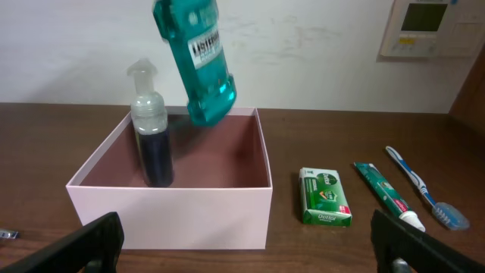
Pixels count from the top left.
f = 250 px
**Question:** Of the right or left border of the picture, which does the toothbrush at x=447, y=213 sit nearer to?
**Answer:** Right.

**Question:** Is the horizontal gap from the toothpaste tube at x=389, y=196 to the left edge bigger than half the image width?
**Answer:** Yes.

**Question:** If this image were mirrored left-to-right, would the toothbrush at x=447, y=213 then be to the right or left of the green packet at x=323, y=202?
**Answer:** Left.

